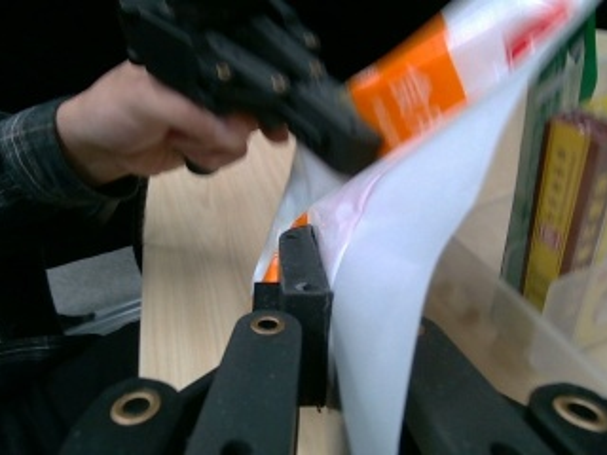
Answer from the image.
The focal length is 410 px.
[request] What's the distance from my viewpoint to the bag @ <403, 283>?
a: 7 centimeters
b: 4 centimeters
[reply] a
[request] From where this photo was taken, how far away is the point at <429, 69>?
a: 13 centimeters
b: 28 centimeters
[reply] a
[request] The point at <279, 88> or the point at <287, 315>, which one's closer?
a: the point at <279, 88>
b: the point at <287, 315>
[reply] b
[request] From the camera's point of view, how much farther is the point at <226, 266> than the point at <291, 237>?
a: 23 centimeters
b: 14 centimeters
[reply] a
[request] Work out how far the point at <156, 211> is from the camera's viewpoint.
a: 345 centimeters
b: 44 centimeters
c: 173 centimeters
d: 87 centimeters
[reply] b
